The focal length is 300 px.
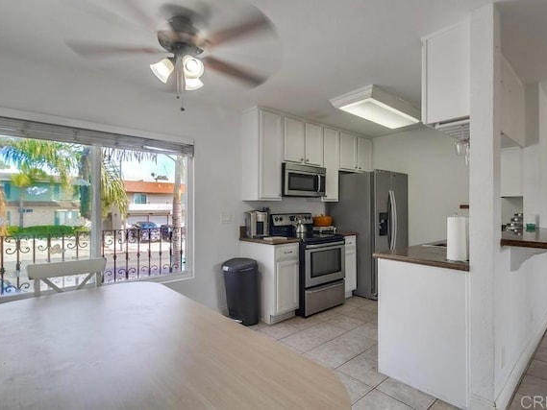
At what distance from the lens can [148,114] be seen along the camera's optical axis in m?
2.96

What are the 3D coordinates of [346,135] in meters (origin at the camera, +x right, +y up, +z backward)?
(1.11, 1.05, -4.54)

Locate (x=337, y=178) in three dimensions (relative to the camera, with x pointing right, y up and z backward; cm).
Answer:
(95, 40, -444)

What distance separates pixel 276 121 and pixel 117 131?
1738 millimetres

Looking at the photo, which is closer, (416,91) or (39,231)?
(39,231)

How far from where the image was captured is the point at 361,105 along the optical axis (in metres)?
3.07

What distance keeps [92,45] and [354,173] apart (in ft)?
12.9

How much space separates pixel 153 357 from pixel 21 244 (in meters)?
2.17

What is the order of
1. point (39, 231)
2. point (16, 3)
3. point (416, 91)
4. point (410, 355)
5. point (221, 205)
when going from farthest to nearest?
point (221, 205) > point (416, 91) > point (39, 231) > point (410, 355) > point (16, 3)

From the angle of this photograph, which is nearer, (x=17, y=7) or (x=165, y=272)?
(x=17, y=7)

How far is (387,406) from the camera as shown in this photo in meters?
1.89

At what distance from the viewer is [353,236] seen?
4.18 m

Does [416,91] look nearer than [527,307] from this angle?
No

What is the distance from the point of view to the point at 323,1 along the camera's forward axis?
66.8 inches

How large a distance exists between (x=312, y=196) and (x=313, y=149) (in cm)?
64

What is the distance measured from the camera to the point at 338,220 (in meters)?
4.51

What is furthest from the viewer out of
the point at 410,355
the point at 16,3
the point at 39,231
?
the point at 39,231

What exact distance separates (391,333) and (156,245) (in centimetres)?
234

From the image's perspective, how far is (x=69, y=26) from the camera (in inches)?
73.3

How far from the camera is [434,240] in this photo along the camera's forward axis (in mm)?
4320

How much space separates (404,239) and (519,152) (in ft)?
6.03

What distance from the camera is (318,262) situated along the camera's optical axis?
3.59 metres

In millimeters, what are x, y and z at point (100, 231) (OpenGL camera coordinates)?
(-1596, -248, -2763)
